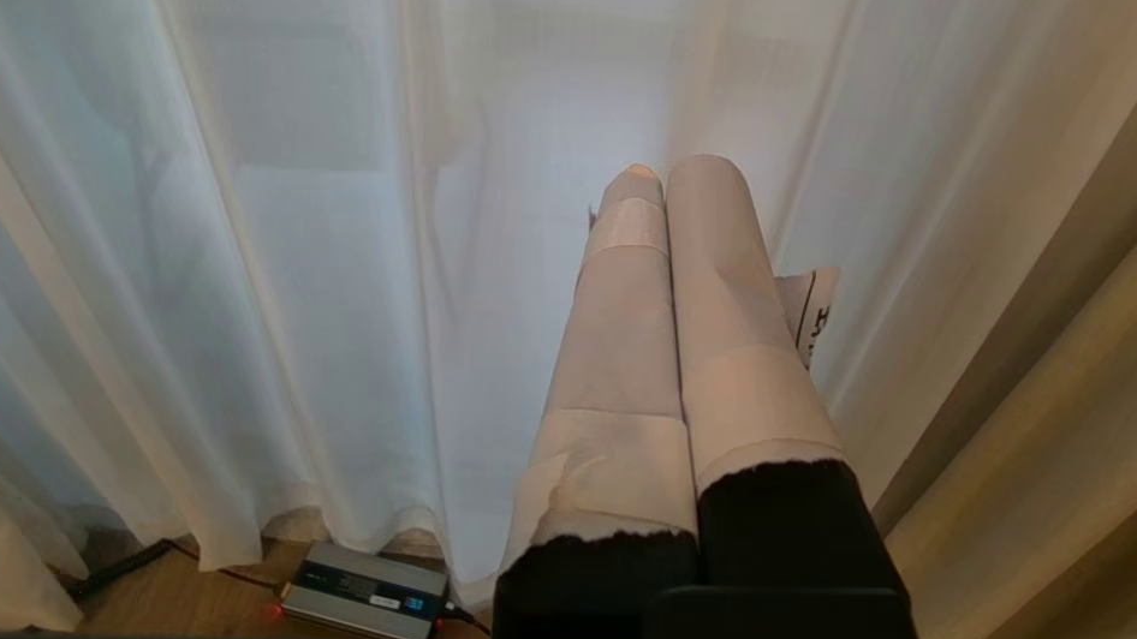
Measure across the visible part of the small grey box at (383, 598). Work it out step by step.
True size: about 22.3 cm
Edge pixels: (294, 574), (441, 614)
Size in pixels = sqrt((441 - 294)^2 + (614 - 574)^2) = 152 px
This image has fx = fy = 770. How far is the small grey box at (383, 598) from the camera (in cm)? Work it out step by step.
Distance from the camera = focal length * true size / size in pixels = 770 * 22.3 / 152 = 113.0 cm
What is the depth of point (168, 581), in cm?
110.4
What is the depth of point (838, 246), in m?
0.640
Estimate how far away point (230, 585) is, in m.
1.109
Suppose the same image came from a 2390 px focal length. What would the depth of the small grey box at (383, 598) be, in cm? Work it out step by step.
Distance from the camera = focal length * true size / size in pixels = 2390 * 22.3 / 152 = 350.6 cm
